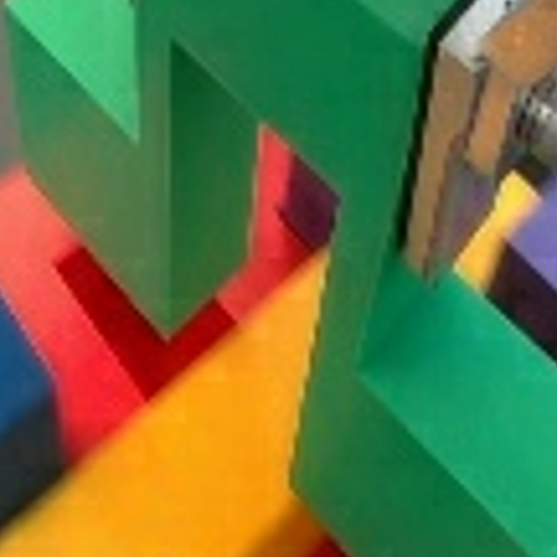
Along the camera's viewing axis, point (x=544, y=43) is 9.8 cm out.
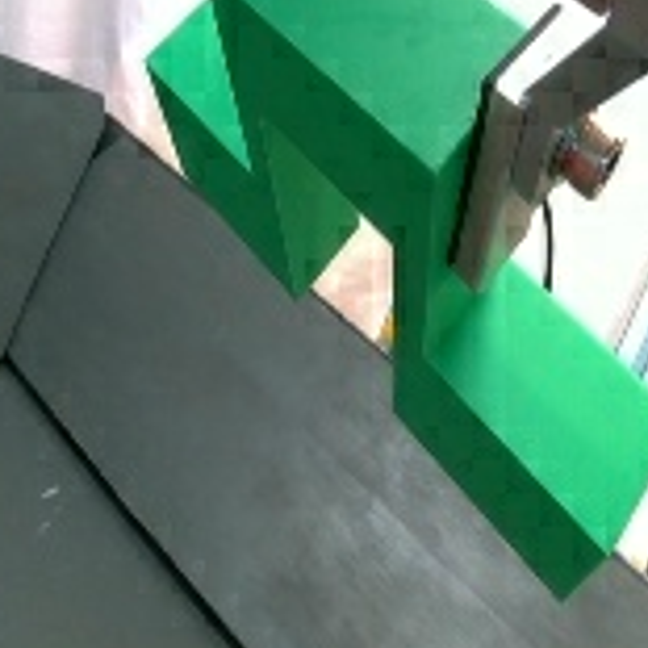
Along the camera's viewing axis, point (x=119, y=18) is 76.2 cm out.
